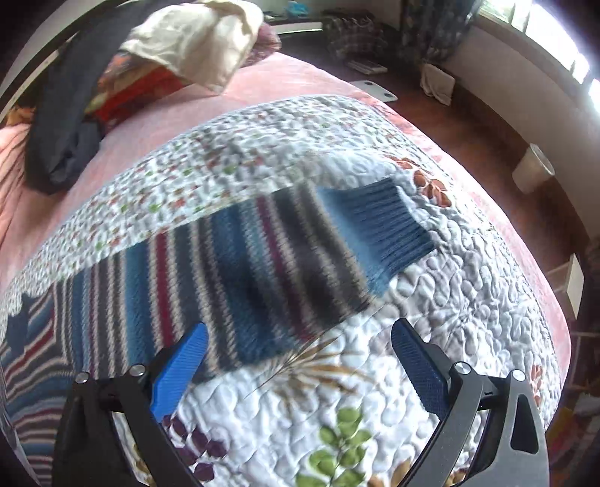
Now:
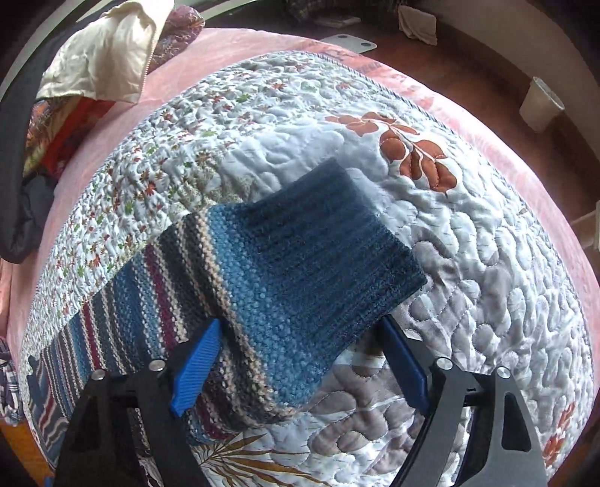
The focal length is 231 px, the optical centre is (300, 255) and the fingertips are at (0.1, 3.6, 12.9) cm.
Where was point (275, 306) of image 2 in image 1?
[360, 243]
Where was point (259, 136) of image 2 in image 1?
[346, 153]
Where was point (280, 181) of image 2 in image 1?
[358, 183]
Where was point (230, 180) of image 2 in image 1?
[327, 173]
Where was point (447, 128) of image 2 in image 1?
[449, 176]
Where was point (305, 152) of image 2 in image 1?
[374, 171]
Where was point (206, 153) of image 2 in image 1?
[312, 152]
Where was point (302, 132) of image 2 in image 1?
[372, 159]
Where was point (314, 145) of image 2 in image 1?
[379, 168]
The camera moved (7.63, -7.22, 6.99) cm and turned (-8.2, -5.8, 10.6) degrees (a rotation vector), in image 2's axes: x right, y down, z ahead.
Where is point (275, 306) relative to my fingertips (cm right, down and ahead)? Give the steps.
In image 1: (360, 243)
Lens distortion: small
Corrected for the turn = (360, 243) rotated by (8.2, 5.8, -10.6) degrees = (381, 195)
Shift in y = 195 - 306 = -111 px
Pixels from centre = 195 - 255 = -60 px
Depth = (focal length * move down - pixels from centre * move ahead) / shift = (231 * (-7.22) - (-60) * 6.99) / (-111) = (-1667.82 - (-419.4)) / (-111) = -1248.42 / (-111) = 11.2 cm
Right of the camera = (x - centre x) * depth / focal length = (275 - 300) * 11.2 / 231 = -1.2 cm
Down from the camera = (y - centre y) * depth / focal length = (306 - 255) * 11.2 / 231 = 2.5 cm
Offset = (right, down, depth) - fingertips = (-1.2, 2.5, 11.2) - (0.1, 3.6, 12.9) = (-1.3, -1.1, -1.7) cm
Between the fingers? maybe
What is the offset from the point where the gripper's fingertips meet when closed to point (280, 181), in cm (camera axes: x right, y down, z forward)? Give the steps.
In image 1: (358, 183)
Lens distortion: small
Corrected for the turn = (358, 183) rotated by (8.2, 5.8, -10.6) degrees = (369, 129)
Shift in x = 369 - 280 = 89 px
Pixels from centre = 369 - 300 = 69 px
Depth = (focal length * move right - pixels from centre * move ahead) / shift = (231 * 7.63 - 69 * 6.99) / 89 = (1762.53 - 482.31) / 89 = 1280.22 / 89 = 14.4 cm
Right of the camera ~ -1.3 cm
Down from the camera ~ -4.8 cm
Offset = (right, down, depth) - fingertips = (-1.3, -4.8, 14.4) - (0.1, 3.6, 12.9) = (-1.4, -8.4, 1.5) cm
Between the fingers? no
